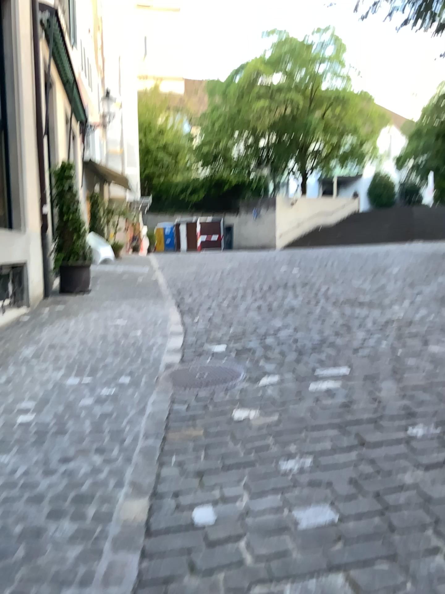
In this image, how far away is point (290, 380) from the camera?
4.03 meters

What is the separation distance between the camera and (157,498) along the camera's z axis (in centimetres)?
233

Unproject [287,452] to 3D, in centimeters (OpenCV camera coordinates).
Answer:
(37, 91, 276)

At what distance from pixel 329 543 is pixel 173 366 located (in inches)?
109

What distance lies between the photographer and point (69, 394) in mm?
3695

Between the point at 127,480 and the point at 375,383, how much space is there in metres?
2.15

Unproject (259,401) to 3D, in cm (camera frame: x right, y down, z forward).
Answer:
(28, 81, 358)

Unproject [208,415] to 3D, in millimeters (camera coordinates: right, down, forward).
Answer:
(-89, 852, 3361)

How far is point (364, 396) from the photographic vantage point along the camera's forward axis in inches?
140

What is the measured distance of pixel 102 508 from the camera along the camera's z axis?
2244 millimetres

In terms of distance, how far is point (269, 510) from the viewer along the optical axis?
2.20 metres

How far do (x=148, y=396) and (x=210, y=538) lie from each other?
5.87ft

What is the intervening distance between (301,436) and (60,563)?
60.9 inches

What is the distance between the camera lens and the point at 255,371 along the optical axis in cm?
436

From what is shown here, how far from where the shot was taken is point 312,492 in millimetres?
2344

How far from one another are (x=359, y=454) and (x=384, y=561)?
2.78 feet

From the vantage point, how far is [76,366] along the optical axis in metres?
4.36
